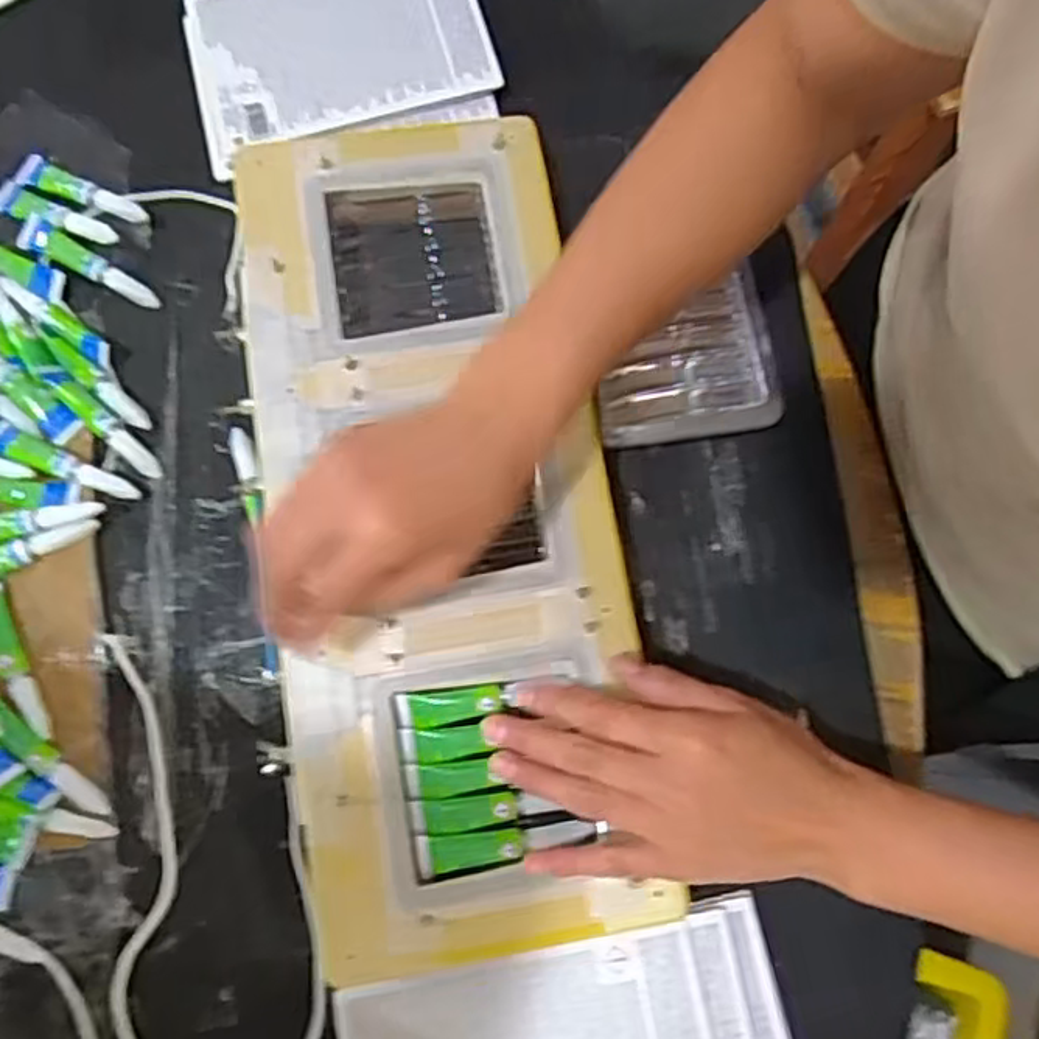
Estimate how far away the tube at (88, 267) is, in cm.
51.4
